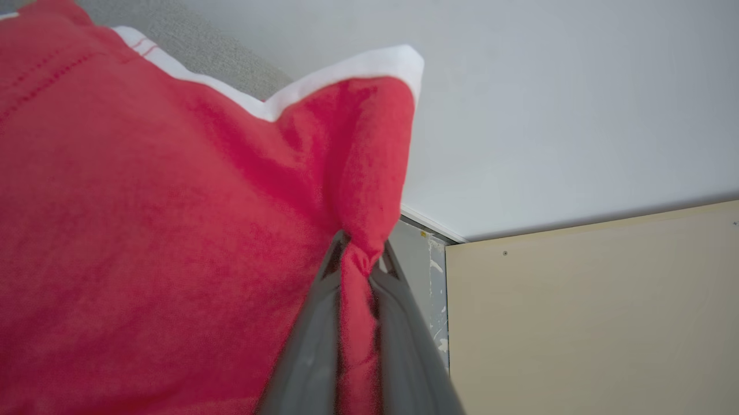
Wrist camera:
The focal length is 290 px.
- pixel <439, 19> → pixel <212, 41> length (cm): 24.5
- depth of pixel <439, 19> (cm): 32.5
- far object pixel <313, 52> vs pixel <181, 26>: pixel <313, 52>
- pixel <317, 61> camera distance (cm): 38.5
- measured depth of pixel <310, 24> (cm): 33.6
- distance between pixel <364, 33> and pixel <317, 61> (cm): 7.6
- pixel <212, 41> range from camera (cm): 22.0
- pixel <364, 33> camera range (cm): 34.8
